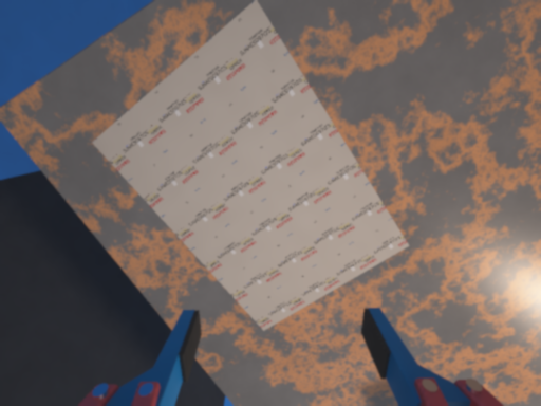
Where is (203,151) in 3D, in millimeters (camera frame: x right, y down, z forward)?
(-69, -53, 273)

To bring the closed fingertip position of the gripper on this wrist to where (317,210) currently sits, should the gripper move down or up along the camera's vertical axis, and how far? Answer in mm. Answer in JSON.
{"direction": "up", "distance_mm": 50}

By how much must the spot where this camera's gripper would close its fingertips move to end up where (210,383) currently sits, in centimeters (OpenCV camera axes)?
(-18.2, 47.4, 65.0)

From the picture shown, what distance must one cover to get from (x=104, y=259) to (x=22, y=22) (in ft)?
2.621

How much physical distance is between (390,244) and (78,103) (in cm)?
36.1

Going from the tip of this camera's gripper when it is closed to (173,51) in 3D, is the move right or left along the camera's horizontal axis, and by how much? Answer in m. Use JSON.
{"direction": "left", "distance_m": 0.095}

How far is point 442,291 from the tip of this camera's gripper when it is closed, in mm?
289

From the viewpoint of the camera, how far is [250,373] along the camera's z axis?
1.208ft

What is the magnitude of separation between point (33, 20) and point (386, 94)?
1106mm

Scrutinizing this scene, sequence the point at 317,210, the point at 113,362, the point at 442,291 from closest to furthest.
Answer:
the point at 317,210 → the point at 442,291 → the point at 113,362

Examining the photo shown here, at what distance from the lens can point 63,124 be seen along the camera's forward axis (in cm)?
26.5

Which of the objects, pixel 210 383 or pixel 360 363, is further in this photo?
pixel 210 383

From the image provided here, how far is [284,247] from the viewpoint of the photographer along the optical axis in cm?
30.8

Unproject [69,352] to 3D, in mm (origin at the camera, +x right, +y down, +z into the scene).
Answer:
(-363, 269, 476)

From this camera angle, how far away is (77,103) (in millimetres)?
259

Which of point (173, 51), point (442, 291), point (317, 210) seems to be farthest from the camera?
point (442, 291)

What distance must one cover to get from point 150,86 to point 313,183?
0.188 m

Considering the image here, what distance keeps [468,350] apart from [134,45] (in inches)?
20.98

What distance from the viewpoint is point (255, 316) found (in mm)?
338

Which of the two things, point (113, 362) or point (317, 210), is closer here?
point (317, 210)

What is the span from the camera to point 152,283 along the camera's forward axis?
12.71 inches

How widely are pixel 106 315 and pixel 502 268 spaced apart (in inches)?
27.85

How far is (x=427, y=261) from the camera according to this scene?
314mm

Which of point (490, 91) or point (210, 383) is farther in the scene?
point (210, 383)

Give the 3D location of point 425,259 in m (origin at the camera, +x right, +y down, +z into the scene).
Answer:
(0.183, 0.067, 0.313)

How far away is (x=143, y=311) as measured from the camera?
675 mm

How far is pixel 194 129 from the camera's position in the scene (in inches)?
10.48
